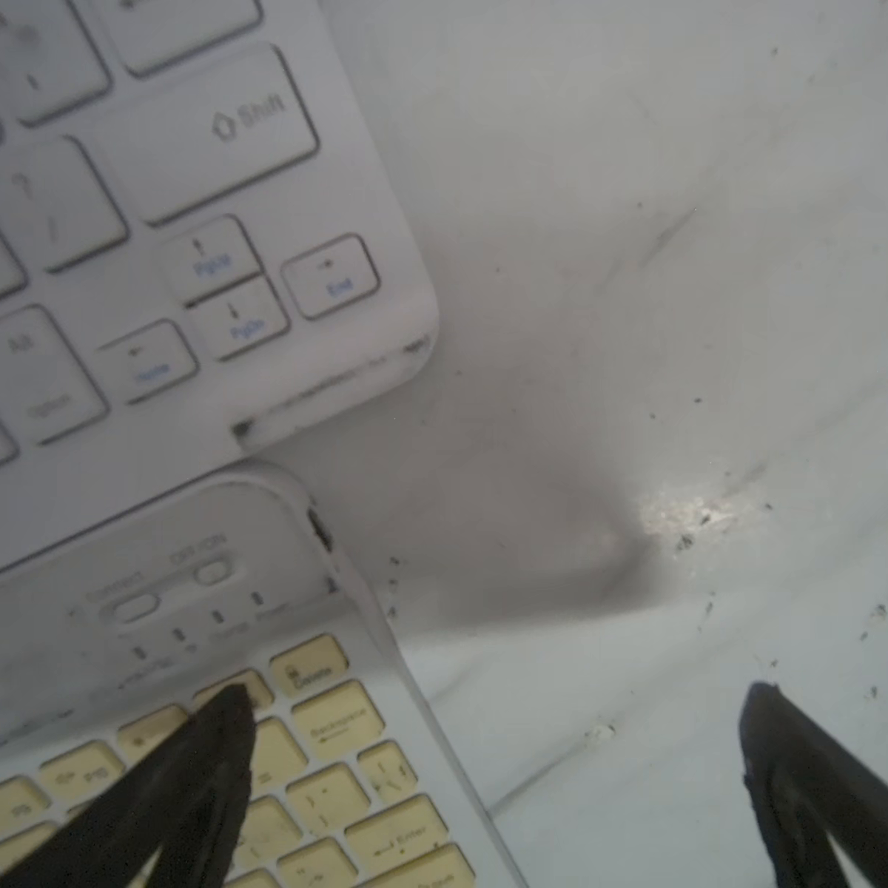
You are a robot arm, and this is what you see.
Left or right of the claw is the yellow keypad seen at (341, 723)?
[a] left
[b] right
[a] left
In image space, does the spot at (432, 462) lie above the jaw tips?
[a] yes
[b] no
[a] yes
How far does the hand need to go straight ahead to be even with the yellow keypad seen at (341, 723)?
0.010 m
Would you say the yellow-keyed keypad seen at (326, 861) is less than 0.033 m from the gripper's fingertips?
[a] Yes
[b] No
[b] No
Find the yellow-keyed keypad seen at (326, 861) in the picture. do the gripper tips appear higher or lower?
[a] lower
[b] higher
[b] higher
